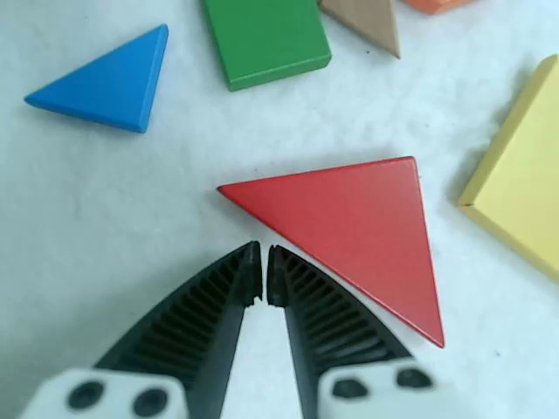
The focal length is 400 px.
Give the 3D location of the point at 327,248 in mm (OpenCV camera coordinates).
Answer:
(18, 15, 132)

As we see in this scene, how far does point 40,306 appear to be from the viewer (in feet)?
0.412

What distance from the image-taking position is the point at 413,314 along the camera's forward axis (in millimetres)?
139

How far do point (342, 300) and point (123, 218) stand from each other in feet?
0.248

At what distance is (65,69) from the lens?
12.9 centimetres

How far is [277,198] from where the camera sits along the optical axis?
13.0 cm

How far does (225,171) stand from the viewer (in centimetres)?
13.7

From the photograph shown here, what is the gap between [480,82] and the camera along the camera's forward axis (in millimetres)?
154

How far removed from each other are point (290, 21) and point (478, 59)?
77mm

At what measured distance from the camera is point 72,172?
0.420ft

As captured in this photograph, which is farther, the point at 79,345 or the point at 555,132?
the point at 555,132

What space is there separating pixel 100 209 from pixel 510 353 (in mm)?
161

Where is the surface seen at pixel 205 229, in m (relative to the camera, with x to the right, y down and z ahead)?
(-0.024, 0.009, 0.135)

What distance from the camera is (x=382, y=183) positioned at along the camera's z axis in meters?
0.136

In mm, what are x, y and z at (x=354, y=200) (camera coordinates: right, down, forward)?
(27, -1, 134)

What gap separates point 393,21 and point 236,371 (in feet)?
0.438

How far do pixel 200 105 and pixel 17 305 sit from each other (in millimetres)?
86

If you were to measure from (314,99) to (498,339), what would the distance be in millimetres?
116

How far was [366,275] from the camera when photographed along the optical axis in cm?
13.5
